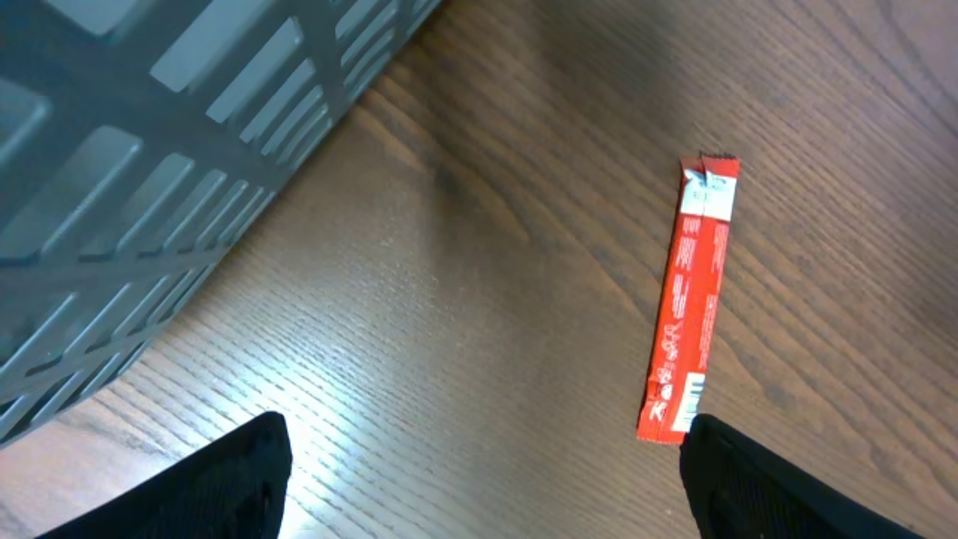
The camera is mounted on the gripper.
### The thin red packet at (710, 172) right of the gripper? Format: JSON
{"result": true}

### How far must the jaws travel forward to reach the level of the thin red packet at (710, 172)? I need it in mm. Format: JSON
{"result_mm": 189}

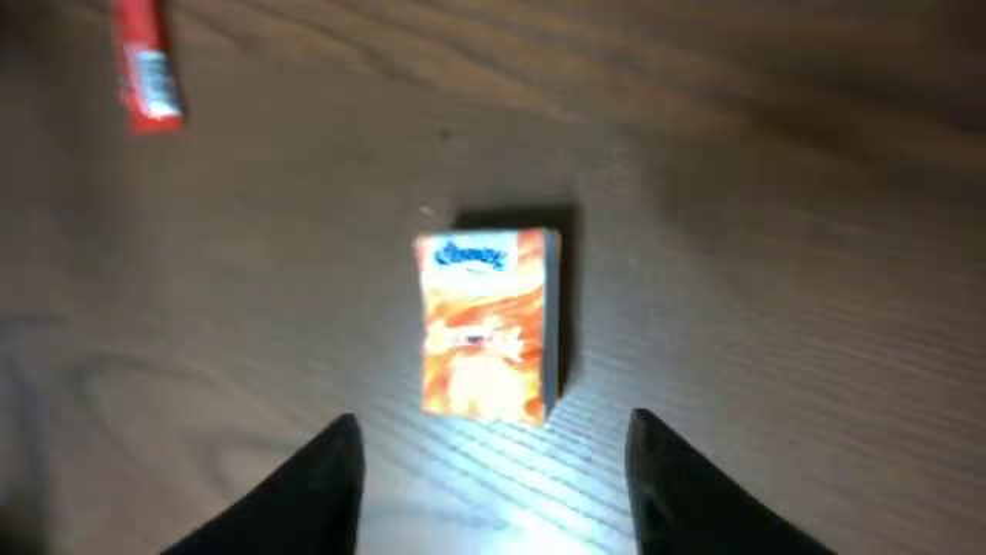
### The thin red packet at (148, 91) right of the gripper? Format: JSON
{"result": false}

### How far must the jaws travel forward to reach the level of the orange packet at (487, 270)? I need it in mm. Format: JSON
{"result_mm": 100}

